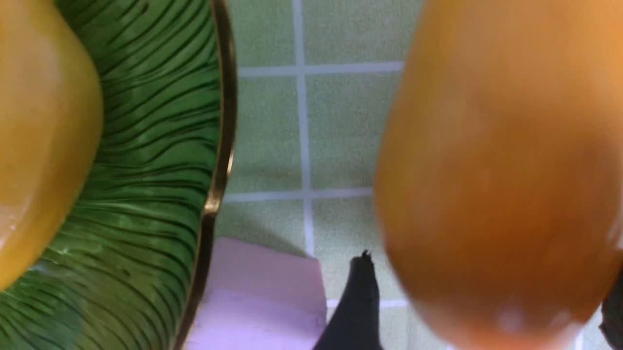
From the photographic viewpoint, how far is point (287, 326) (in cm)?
11.6

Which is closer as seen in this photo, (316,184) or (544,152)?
(544,152)

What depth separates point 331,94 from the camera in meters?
0.14

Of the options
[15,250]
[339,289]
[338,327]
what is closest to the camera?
[338,327]

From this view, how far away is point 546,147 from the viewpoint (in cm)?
9.8

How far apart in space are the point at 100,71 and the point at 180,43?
0.097ft

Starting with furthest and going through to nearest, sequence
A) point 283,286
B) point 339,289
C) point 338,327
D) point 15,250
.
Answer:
point 339,289, point 283,286, point 15,250, point 338,327

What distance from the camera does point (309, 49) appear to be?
0.14 meters

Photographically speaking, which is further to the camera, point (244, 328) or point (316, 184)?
point (316, 184)

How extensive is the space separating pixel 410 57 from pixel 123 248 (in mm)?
104

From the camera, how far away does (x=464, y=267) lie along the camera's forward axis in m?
0.11

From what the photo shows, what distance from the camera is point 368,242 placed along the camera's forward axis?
0.15m

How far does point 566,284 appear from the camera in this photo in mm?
100

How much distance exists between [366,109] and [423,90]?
23 mm

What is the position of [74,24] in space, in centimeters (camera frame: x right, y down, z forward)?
(-7.1, -4.5, 12.7)

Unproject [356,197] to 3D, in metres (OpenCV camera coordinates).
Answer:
(0.012, 0.005, 0.145)

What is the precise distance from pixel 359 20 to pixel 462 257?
0.250 feet

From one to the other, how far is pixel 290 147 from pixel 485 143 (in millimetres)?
60

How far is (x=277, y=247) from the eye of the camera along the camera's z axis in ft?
0.48

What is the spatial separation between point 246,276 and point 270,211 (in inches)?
1.05

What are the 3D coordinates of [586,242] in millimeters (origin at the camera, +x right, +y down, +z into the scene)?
(58, 13, 97)

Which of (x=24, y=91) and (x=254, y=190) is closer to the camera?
(x=24, y=91)

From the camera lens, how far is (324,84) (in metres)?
0.14
